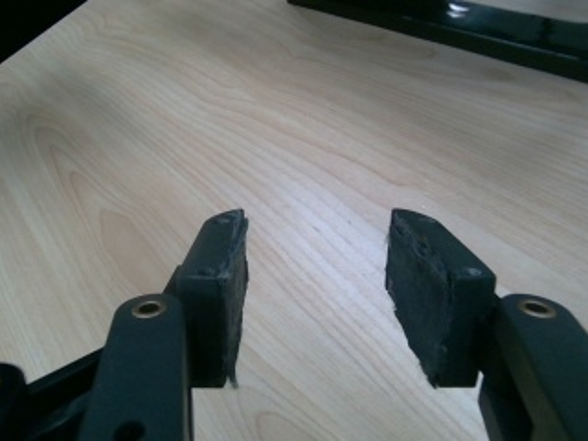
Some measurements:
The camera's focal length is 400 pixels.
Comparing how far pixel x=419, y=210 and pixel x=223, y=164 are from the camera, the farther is pixel x=223, y=164.
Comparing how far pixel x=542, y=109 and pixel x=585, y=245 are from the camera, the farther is pixel x=542, y=109.
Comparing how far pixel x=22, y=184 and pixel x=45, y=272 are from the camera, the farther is pixel x=22, y=184.
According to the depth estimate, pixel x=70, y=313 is 22.9cm from the camera.
